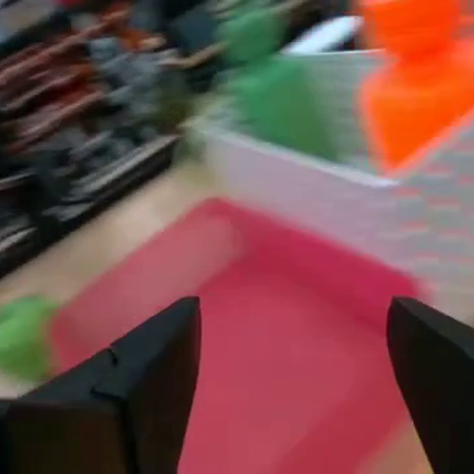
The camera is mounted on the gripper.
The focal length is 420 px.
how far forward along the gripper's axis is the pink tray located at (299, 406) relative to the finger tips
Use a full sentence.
The along-axis distance from the fingertips to the pink tray located at (299, 406) works out to 4.9 in.
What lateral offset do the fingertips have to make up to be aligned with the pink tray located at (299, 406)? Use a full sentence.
The arm's lateral step to align the jaws with the pink tray located at (299, 406) is 0.7 in right.
